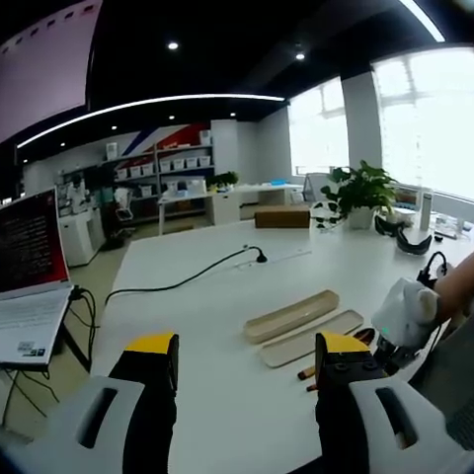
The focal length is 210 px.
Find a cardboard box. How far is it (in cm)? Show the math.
Location: (272, 216)
Endpoints: (255, 216), (309, 216)
Apparent span = 309 − 255 = 54 px
True span ≈ 29.6 cm
Distance from the camera = focal length × true span ÷ apparent span = 210 × 29.6 ÷ 54 = 115.1 cm
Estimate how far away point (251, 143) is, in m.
5.971
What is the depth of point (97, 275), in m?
2.379
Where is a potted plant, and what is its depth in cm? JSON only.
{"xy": [363, 193], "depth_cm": 97.1}
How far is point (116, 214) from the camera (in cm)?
378.0
